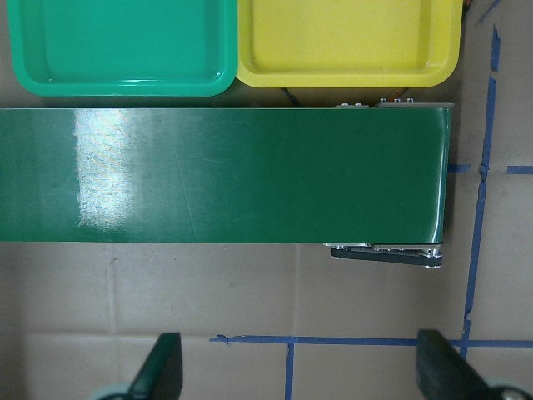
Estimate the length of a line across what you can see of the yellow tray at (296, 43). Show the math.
Physical size ≈ 25.1 cm
Edge pixels: (239, 43), (458, 43)
Size in the image = 458 − 239 = 219 px
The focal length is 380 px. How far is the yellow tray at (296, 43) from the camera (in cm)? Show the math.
Depth = focal length × physical size / size in the image = 380 × 25.1 / 219 = 43.6 cm
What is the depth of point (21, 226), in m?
0.43
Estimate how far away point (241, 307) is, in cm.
52.4
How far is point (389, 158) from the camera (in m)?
0.42
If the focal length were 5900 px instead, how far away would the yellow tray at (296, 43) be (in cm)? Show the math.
Depth = focal length × physical size / size in the image = 5900 × 25.1 / 219 = 676.2 cm
